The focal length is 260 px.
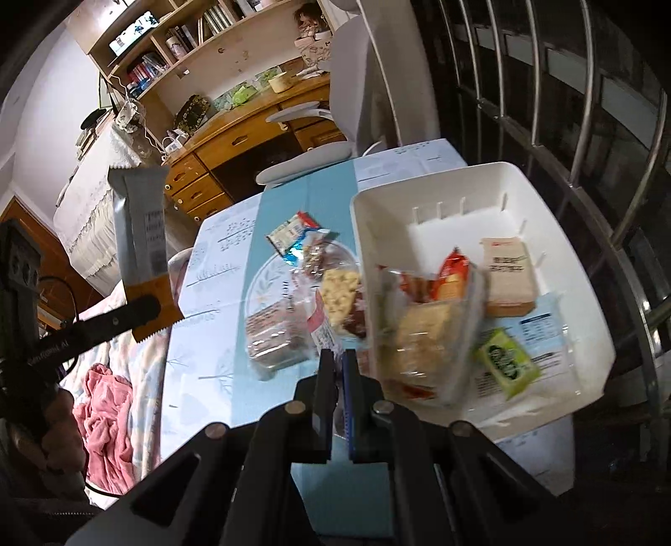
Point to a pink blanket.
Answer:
(105, 416)

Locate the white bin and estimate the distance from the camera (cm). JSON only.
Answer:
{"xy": [461, 185], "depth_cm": 31.4}

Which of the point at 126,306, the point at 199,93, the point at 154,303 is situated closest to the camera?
the point at 126,306

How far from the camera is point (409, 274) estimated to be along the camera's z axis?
289mm

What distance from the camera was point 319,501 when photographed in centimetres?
24.0

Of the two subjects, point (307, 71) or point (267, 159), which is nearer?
point (307, 71)

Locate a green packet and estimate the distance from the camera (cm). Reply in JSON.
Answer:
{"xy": [505, 363], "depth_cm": 21.0}

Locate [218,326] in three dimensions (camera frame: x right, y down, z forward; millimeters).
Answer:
(-216, 67, 430)

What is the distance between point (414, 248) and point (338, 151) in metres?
0.338

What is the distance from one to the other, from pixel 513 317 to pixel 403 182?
0.729 feet

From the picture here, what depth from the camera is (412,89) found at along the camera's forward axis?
1.455 feet

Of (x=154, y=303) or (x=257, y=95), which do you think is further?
(x=257, y=95)

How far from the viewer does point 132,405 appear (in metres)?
0.572

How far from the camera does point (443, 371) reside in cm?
19.8

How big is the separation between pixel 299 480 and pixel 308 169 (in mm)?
595

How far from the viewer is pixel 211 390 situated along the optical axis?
36.9 centimetres

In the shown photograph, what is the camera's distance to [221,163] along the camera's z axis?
1.111m

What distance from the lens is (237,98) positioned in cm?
104.5

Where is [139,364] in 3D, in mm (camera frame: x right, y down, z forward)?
(-646, 245, 633)

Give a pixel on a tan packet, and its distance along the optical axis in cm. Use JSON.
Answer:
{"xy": [508, 277], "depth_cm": 26.2}

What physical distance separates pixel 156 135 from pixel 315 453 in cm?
179.3
